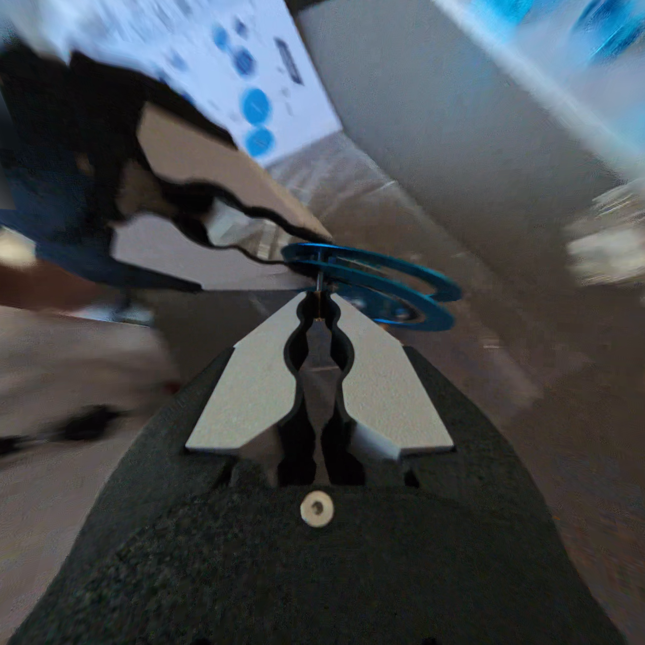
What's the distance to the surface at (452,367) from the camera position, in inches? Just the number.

8.7

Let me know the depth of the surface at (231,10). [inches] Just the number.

12.4

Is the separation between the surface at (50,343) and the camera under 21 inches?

yes

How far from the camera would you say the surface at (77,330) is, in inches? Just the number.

11.6

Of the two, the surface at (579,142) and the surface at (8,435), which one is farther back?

surface at (579,142)

